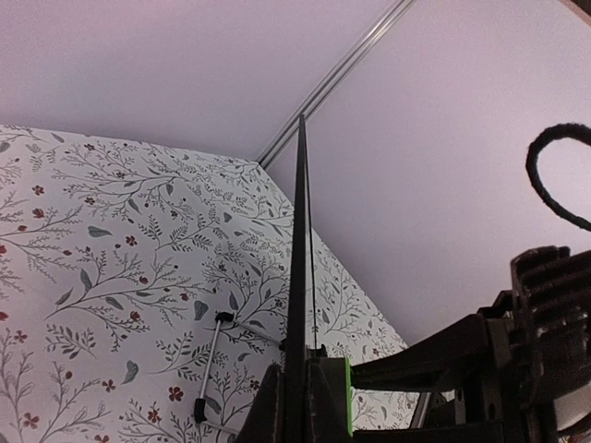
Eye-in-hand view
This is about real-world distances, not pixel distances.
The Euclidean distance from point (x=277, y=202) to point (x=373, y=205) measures 237 millimetres.
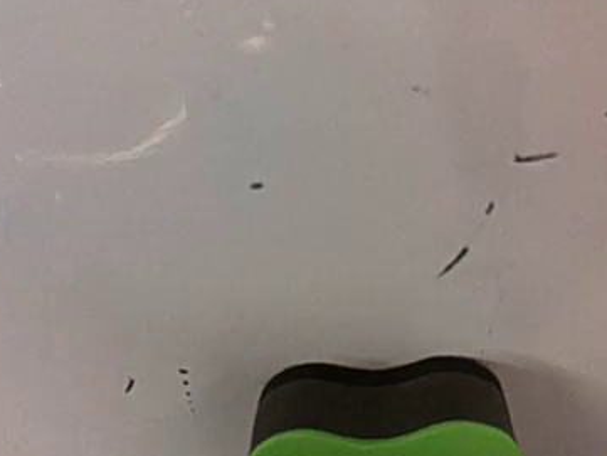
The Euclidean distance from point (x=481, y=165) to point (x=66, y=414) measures 84 millimetres.
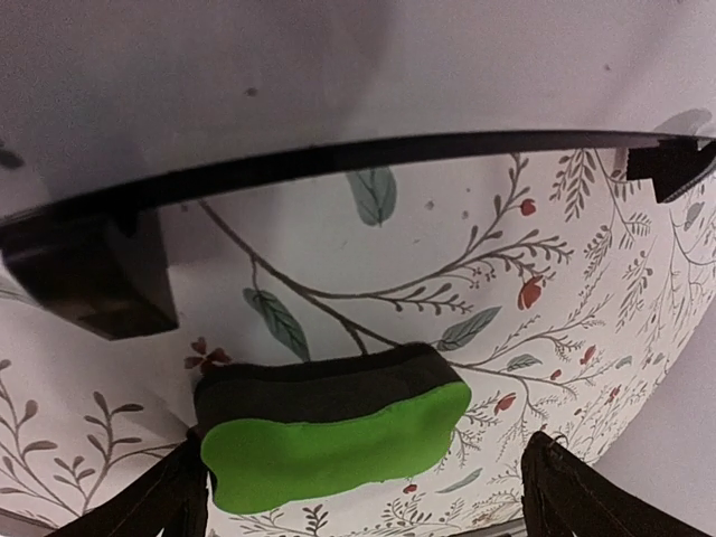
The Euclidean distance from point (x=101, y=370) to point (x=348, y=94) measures 79 millimetres.
